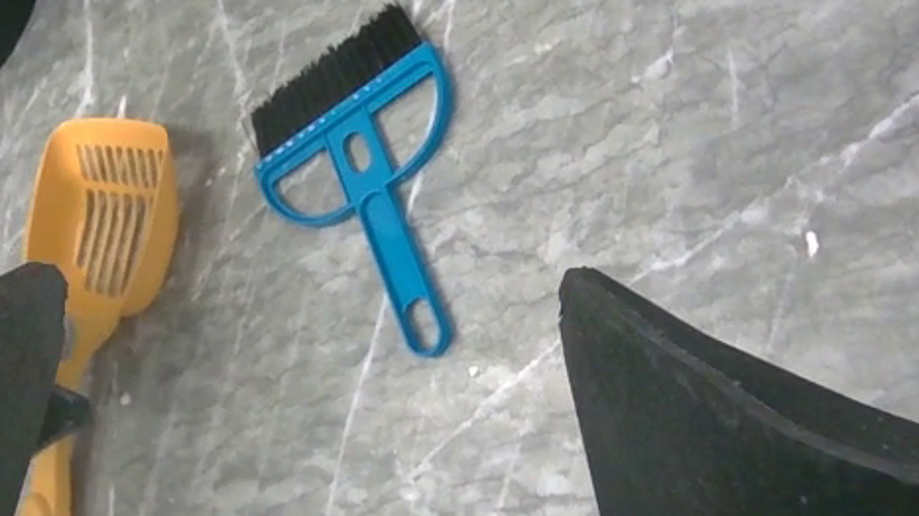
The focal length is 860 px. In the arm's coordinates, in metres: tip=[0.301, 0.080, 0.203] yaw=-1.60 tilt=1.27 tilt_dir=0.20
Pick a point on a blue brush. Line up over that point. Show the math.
Blue brush: pixel (321, 111)
Spot straight below the gripper: (656, 371)
Offset right in the picture ≈ -0.139 m
Offset up in the picture ≈ 0.128 m
Picture right, in the arm's axes = (cos(yaw), sin(yaw)) = (cos(-1.60), sin(-1.60)) = (-0.029, -1.000)
Picture up, in the arm's axes = (-sin(yaw), cos(yaw)) = (1.000, -0.029)
Move = offset right * picture right + offset up * picture up = -0.139 * (-0.029, -1.000) + 0.128 * (1.000, -0.029) = (0.132, 0.135) m
New position = tip + move = (0.301, 0.080) + (0.132, 0.135) = (0.433, 0.215) m
Distance to move = sqrt(0.132^2 + 0.135^2) = 0.189 m
Lined up to begin with (within 0.02 m)? 0.189 >= 0.02, so no
